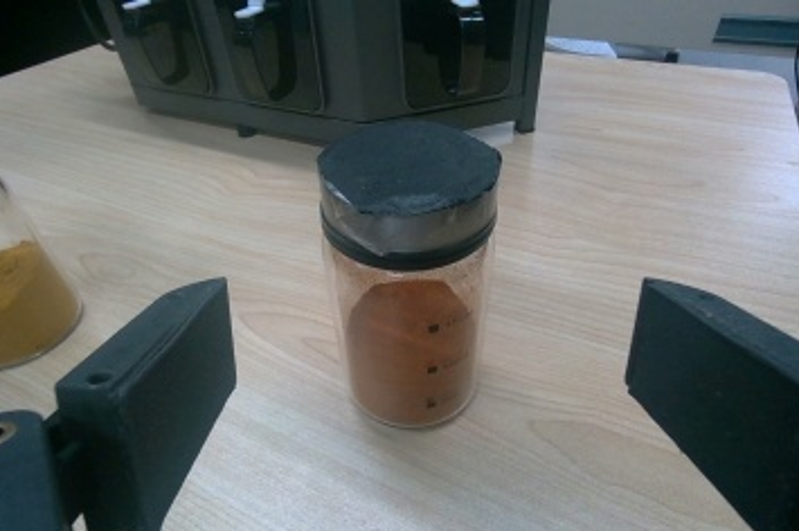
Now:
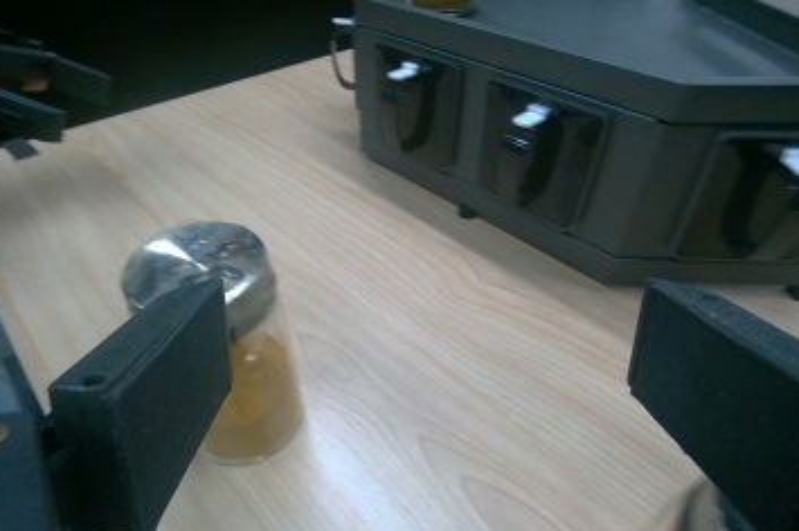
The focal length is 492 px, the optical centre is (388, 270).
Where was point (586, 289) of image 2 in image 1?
hidden
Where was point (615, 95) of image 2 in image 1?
out of view
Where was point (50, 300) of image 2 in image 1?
out of view
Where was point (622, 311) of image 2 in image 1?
hidden
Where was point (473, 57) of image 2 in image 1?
out of view
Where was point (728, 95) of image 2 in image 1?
out of view
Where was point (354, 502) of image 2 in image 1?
hidden
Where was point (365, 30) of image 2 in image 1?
out of view
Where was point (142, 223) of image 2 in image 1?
out of view
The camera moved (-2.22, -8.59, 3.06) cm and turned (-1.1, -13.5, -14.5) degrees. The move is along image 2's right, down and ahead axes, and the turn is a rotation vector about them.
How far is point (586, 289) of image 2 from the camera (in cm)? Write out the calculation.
Same point in image 1: hidden, so can't triangulate
Depth: about 34.4 cm
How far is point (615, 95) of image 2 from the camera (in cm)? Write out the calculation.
Same point in image 1: out of view, so can't triangulate
Depth: about 27.7 cm
